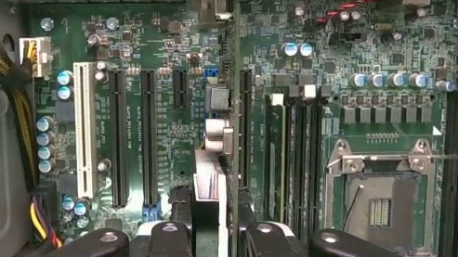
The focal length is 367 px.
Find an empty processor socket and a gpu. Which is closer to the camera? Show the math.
Empty processor socket: pixel (380, 205), depth ~ 24.8 cm
Gpu: pixel (214, 172), depth ~ 13.4 cm
Comparison: 13.4 < 24.8
Closer: gpu
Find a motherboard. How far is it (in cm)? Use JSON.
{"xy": [153, 34], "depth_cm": 23.6}
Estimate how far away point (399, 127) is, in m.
0.24
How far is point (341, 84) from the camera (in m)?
0.24
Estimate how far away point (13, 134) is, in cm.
22.2
